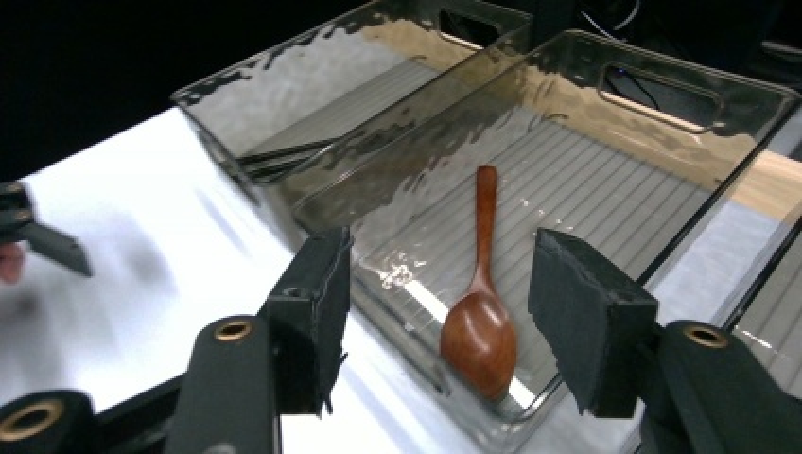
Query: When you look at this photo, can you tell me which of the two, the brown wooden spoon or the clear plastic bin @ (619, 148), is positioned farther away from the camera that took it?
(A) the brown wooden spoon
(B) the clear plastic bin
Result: B
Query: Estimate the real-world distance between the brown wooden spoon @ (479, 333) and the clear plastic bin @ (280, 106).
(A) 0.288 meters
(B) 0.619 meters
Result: A
